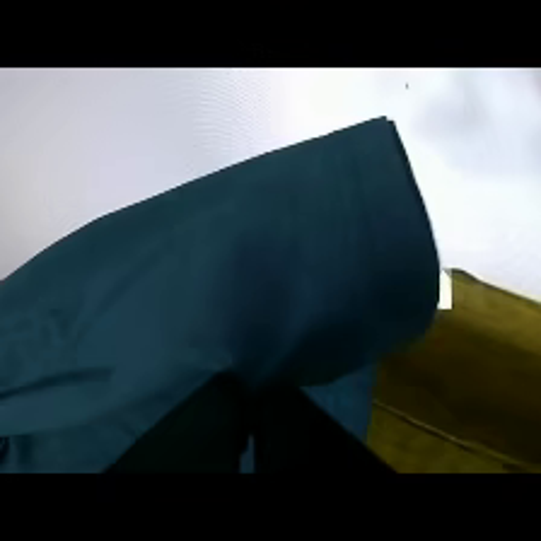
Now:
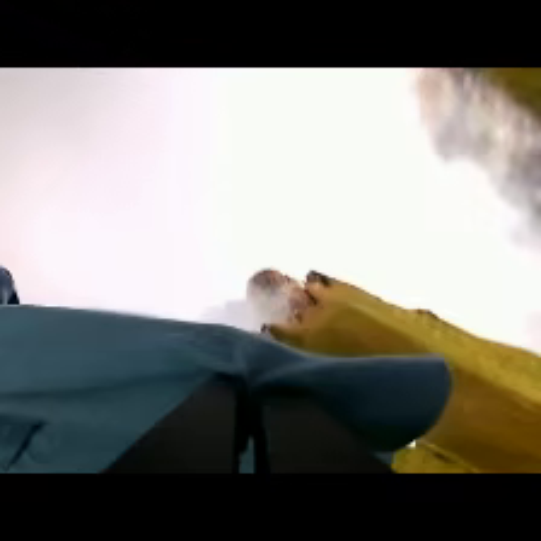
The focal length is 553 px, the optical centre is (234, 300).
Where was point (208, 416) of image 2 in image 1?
on the gripper
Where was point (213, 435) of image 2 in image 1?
on the gripper
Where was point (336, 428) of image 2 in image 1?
on the gripper
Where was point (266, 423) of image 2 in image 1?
on the gripper
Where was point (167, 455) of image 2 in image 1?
on the gripper
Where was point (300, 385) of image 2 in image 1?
moved
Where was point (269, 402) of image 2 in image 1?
on the gripper
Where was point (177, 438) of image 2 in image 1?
on the gripper
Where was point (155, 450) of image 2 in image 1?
on the gripper
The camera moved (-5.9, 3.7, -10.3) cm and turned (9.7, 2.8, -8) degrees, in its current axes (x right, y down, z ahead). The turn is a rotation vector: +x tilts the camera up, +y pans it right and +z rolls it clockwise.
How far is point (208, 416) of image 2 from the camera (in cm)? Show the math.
Same point in image 1: it moves with the camera, so can't triangulate
Depth ~ 12.1 cm
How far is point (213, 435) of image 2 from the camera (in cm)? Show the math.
Same point in image 1: it moves with the camera, so can't triangulate
Depth ~ 11.2 cm
